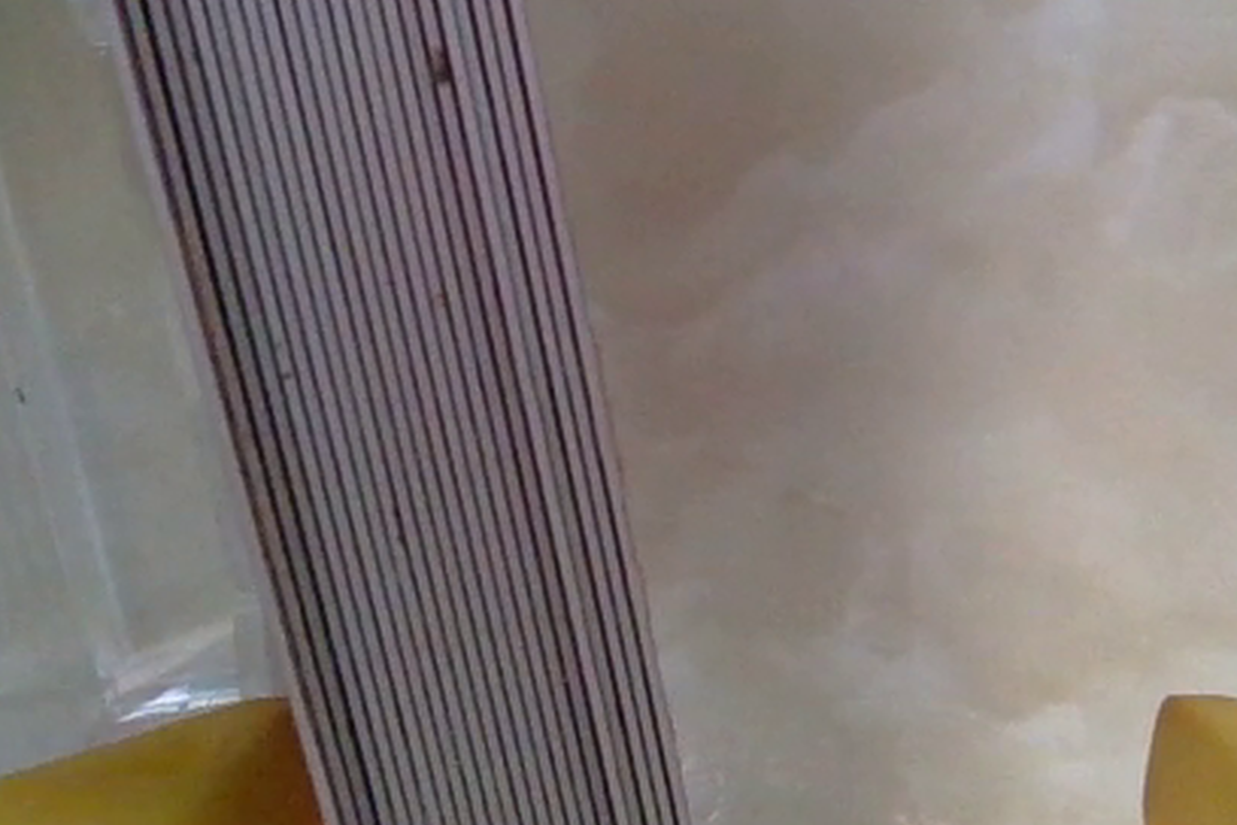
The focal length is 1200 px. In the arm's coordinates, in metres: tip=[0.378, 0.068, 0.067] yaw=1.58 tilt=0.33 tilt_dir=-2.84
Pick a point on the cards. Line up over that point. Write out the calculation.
Cards: at (374, 326)
Where the gripper would land: (745, 757)
Gap right in the image ≈ -0.019 m
Gap up in the image ≈ 0.037 m
Image right, in the arm's axes = (cos(yaw), sin(yaw)) = (cos(1.58), sin(1.58)) = (-0.009, 1.000)
Image up, in the arm's axes = (-sin(yaw), cos(yaw)) = (-1.000, -0.009)
Move = gap right · image right + gap up · image up = -0.019 · (-0.009, 1.000) + 0.037 · (-1.000, -0.009) = (-0.037, -0.019) m
New position = tip + move = (0.378, 0.068) + (-0.037, -0.019) = (0.341, 0.049) m
Length of the move = √((-0.037)² + (-0.019)²) = 0.042 m
Lined up to begin with (within 0.02 m)? 0.042 ≥ 0.02, so no
